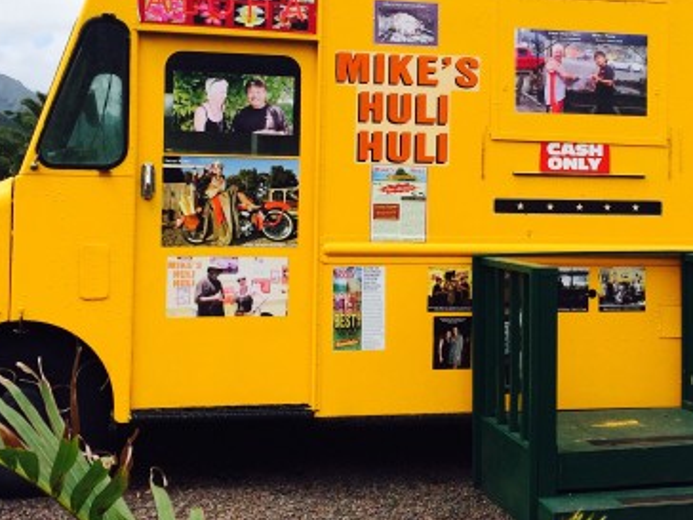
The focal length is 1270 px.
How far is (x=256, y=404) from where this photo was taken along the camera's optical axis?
6.25m

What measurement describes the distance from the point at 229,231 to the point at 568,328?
1.75 metres

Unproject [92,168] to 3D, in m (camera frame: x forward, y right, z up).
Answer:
(6.10, -1.19, 0.43)

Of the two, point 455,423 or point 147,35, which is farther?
point 455,423

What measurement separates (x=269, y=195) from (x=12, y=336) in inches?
53.8

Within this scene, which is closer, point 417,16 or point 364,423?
point 417,16

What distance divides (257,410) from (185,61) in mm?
1710

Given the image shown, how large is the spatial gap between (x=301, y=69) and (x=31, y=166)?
1348mm

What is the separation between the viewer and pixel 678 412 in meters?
6.33

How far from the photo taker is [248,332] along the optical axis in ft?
20.4

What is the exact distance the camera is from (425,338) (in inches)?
249

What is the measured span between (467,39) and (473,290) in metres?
1.26

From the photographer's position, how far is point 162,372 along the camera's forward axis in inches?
244

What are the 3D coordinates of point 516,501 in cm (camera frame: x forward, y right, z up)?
(564, 75, -106)

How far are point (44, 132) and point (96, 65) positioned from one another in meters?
0.39

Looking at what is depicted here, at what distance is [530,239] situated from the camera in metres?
6.35

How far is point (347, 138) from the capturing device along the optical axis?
6250 mm

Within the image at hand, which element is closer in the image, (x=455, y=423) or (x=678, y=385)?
(x=678, y=385)

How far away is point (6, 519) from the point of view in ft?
19.4

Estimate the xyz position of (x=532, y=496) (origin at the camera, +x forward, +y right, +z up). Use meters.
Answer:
(5.43, 0.79, -1.00)

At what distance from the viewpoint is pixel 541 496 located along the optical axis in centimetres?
544
